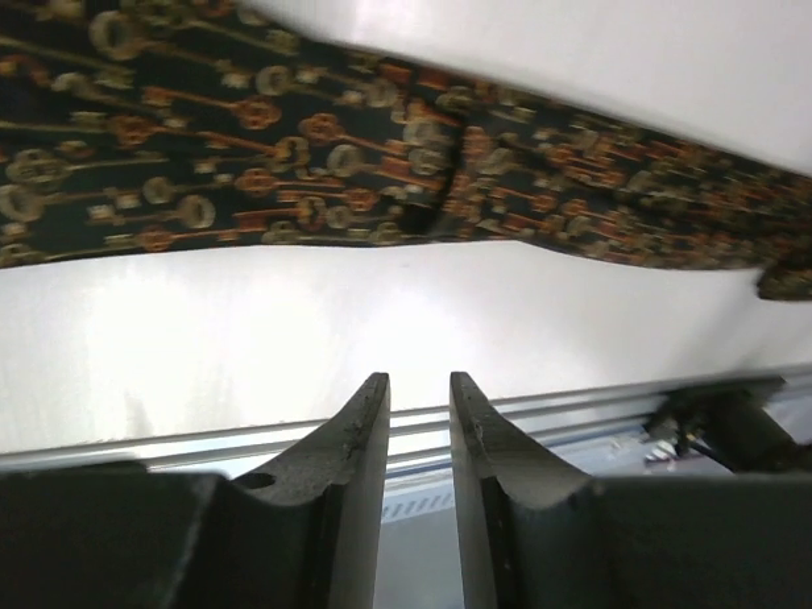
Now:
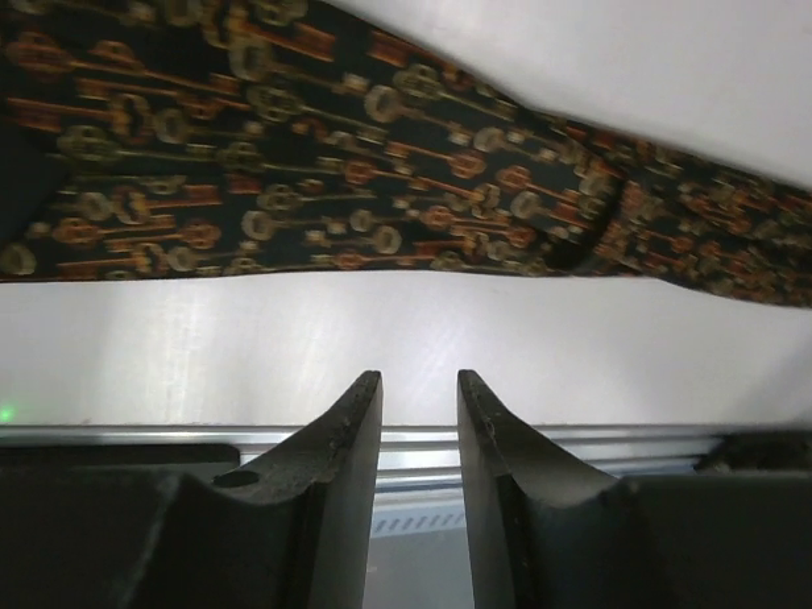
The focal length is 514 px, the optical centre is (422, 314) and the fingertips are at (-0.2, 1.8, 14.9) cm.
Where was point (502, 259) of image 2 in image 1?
[346, 226]
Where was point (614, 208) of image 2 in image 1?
[457, 161]
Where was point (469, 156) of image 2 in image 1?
[256, 102]
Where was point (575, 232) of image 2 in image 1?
[414, 192]
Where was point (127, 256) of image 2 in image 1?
out of view
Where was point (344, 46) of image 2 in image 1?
out of view
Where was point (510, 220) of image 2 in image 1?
[341, 181]
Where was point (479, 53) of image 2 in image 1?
out of view
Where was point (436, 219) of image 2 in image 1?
[255, 184]
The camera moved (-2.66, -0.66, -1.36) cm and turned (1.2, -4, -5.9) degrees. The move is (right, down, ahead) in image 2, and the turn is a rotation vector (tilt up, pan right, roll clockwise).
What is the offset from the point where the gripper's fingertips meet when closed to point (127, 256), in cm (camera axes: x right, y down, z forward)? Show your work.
Match in image 1: out of view, so can't triangulate
Depth ≈ 15.7 cm
Right of the camera = (x − centre x) × depth ÷ focal length = (127 − 422) × 15.7 ÷ 514 = -9.0 cm
Down from the camera = (y − centre y) × depth ÷ focal length = (256 − 314) × 15.7 ÷ 514 = -1.8 cm
From the fingertips = (right, down, depth) − fingertips = (-9.0, -1.8, 15.7) − (-0.2, 1.8, 14.9) = (-8.8, -3.6, 0.8) cm
Would closing now pinch that exact spot? no
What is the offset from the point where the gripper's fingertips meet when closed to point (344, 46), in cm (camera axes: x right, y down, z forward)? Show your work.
Match in image 1: out of view, so can't triangulate
Depth ≈ 13.3 cm
Right of the camera = (x − centre x) × depth ÷ focal length = (344 − 422) × 13.3 ÷ 514 = -2.0 cm
Down from the camera = (y − centre y) × depth ÷ focal length = (46 − 314) × 13.3 ÷ 514 = -6.9 cm
From the fingertips = (right, down, depth) − fingertips = (-2.0, -6.9, 13.3) − (-0.2, 1.8, 14.9) = (-1.8, -8.7, -1.6) cm
Would closing now pinch that exact spot? no
